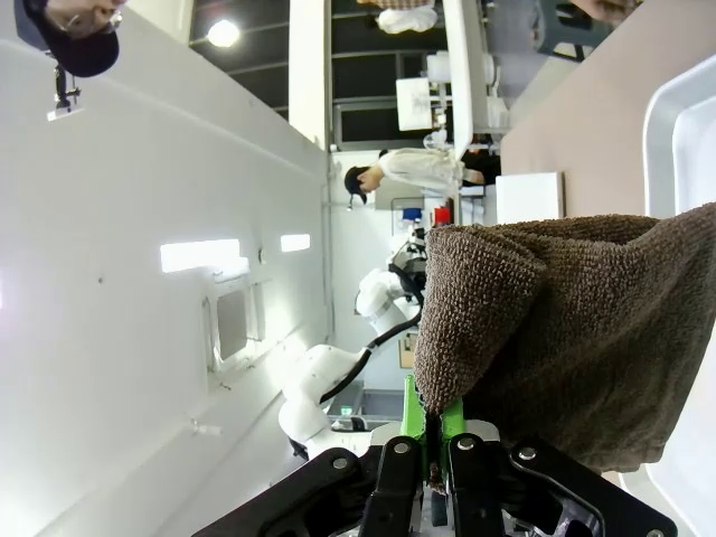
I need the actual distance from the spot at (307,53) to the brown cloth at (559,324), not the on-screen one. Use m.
6.03 meters

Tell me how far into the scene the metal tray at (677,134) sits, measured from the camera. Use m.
0.25 meters

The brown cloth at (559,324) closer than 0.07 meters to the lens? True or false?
False

